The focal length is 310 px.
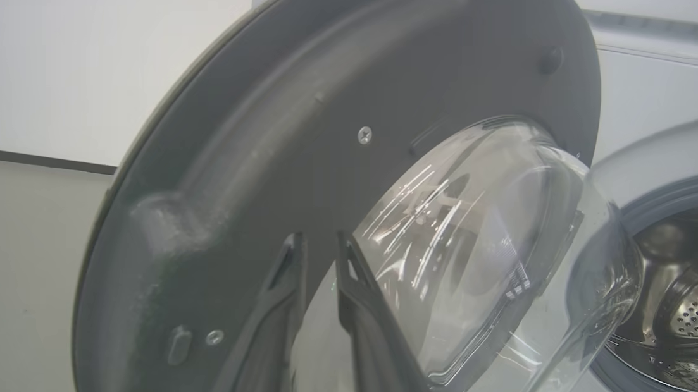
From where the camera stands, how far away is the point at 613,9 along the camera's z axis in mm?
340

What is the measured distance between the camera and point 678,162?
337 millimetres

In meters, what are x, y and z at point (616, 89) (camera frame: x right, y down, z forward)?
(0.294, -0.117, 0.351)

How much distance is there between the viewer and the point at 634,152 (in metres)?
0.356

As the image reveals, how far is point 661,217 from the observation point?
0.354 m

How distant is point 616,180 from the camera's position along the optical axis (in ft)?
1.209

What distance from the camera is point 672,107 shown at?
329 millimetres

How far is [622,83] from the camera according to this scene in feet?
1.140

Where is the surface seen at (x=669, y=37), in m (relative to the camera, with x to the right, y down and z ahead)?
(0.330, -0.163, 0.319)

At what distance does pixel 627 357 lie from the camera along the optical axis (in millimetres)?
432

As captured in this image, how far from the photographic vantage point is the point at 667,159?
0.341m

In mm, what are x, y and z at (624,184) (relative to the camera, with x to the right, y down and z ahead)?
(310, -13, 365)
